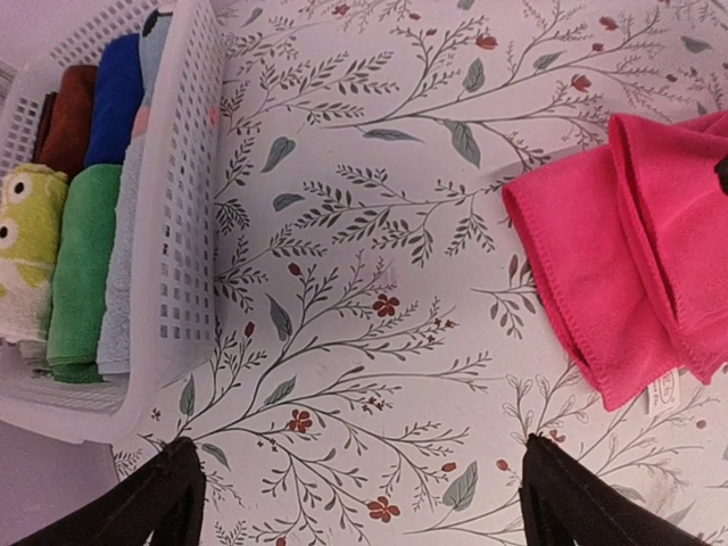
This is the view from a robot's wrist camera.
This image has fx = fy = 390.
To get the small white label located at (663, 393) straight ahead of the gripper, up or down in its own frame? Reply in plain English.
In gripper coordinates, the vertical direction toward the small white label located at (663, 393) is down.
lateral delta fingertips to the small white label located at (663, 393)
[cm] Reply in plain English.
Measured left/right from the fingertips, the small white label located at (663, 393) sits 17.7 centimeters to the right.
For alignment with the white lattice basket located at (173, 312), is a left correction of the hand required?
yes
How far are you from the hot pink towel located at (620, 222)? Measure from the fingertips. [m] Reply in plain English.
The Euclidean distance from the gripper fingertips to the hot pink towel located at (620, 222) is 0.195 meters.
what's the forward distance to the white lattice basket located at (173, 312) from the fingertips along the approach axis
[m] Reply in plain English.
Ignoring sideways offset, the white lattice basket located at (173, 312) is ahead of the fingertips along the gripper's pointing direction by 0.096 meters.
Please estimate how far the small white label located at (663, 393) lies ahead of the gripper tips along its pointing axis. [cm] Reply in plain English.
The approach-axis offset between the TCP and the small white label located at (663, 393) is 6.1 centimeters.
